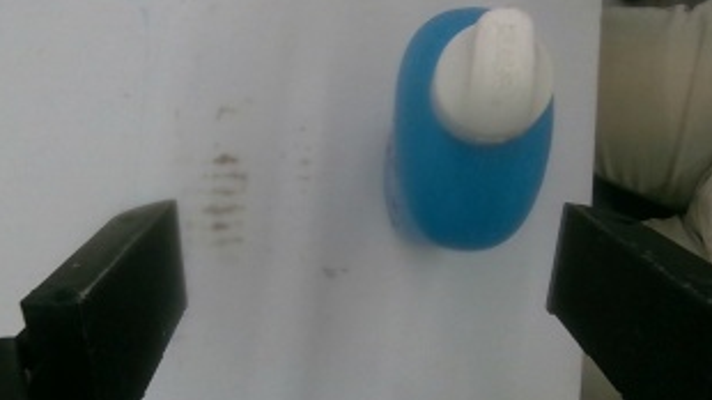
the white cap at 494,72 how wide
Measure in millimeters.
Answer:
32 millimeters.
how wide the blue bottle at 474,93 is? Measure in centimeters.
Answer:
5.0 centimeters.
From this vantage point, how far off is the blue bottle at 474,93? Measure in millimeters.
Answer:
136 millimeters.
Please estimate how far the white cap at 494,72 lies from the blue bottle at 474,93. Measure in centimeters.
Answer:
0.7 centimeters.
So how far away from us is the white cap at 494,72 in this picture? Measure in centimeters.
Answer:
13.3 centimeters.
